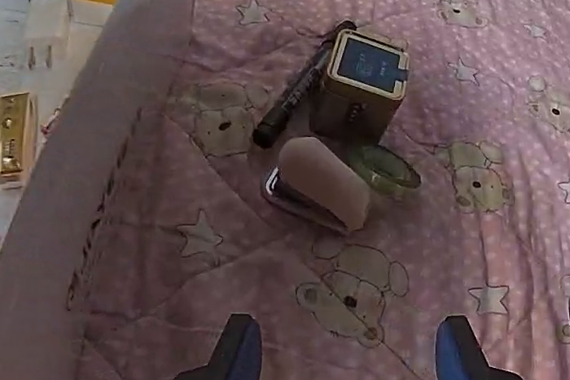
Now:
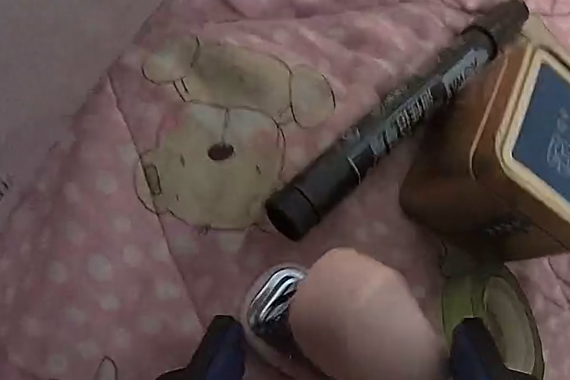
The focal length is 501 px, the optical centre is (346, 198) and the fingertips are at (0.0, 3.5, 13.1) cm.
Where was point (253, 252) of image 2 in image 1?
[253, 160]
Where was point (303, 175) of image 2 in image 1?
[264, 120]
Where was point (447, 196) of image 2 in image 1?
[327, 112]
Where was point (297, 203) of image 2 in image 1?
[265, 128]
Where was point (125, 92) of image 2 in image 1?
[173, 114]
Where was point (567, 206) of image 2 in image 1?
[372, 88]
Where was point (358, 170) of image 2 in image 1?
[288, 111]
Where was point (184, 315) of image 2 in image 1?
[231, 192]
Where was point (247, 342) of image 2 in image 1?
[263, 198]
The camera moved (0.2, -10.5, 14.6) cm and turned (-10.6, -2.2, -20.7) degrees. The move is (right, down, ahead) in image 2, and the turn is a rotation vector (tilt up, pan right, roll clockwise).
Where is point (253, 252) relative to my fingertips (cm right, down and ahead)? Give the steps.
Match in image 1: (253, 160)
Lens distortion: small
With the camera's turn undone = (253, 160) rotated by (10.6, 2.2, 20.7) degrees = (306, 38)
Disparity in y = 38 - 252 = -214 px
Pixels from centre = 38 - 198 = -160 px
Depth = (focal length * move down - pixels from centre * move ahead) / disparity = (501 * (-10.5) - (-160) * 14.6) / (-214) = (-5260.5 - (-2336)) / (-214) = -2924.5 / (-214) = 13.7 cm
Right of the camera = (x - centre x) * depth / focal length = (253 - 346) * 13.7 / 501 = -2.5 cm
Down from the camera = (y - centre y) * depth / focal length = (252 - 198) * 13.7 / 501 = 1.5 cm
Offset = (right, down, depth) - fingertips = (-2.5, 1.5, 13.7) - (0.0, 3.5, 13.1) = (-2.5, -2.0, 0.6) cm
If I closed now, would that point be between the fingertips? maybe
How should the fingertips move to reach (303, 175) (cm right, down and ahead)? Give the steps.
Match in image 1: (264, 120)
Lens distortion: small
With the camera's turn undone = (264, 120) rotated by (10.6, 2.2, 20.7) degrees = (331, 1)
Disparity in y = 1 - 175 = -174 px
Pixels from centre = 1 - 198 = -197 px
Depth = (focal length * move down - pixels from centre * move ahead) / disparity = (501 * (-10.5) - (-197) * 14.6) / (-174) = (-5260.5 - (-2876.2)) / (-174) = -2384.3 / (-174) = 13.7 cm
Right of the camera = (x - centre x) * depth / focal length = (303 - 346) * 13.7 / 501 = -1.2 cm
Down from the camera = (y - centre y) * depth / focal length = (175 - 198) * 13.7 / 501 = -0.6 cm
Offset = (right, down, depth) - fingertips = (-1.2, -0.6, 13.7) - (0.0, 3.5, 13.1) = (-1.2, -4.1, 0.6) cm
If I closed now, would that point be between the fingertips? no
